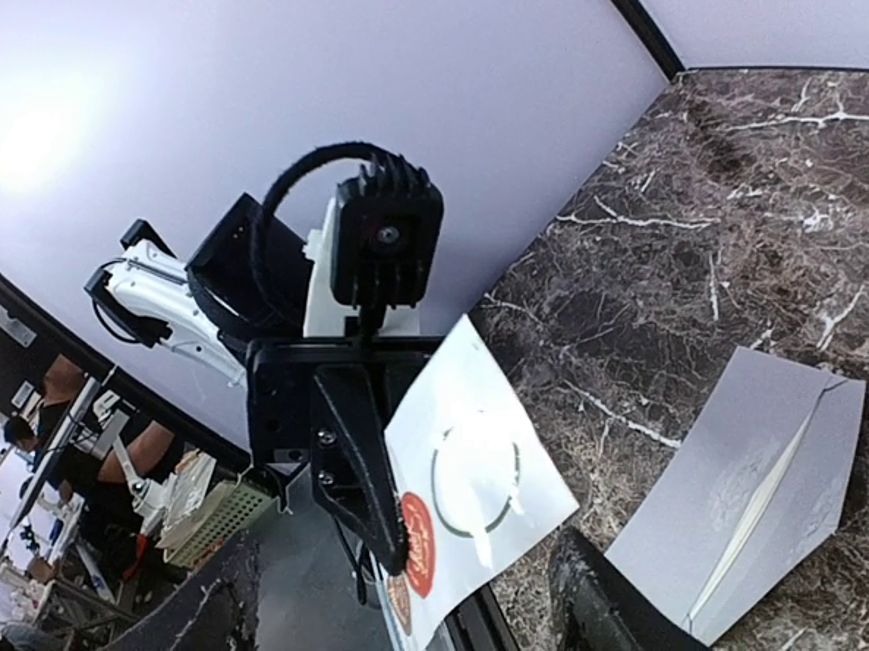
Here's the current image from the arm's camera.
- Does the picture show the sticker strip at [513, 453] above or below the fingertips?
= above
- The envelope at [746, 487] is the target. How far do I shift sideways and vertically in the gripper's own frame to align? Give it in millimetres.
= 248 right, then 158 down
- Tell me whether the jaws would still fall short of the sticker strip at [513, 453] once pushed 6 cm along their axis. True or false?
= false
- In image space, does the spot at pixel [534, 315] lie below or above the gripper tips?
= above
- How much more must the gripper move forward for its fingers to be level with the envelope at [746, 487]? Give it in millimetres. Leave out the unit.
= 140
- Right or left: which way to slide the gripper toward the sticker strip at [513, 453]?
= right
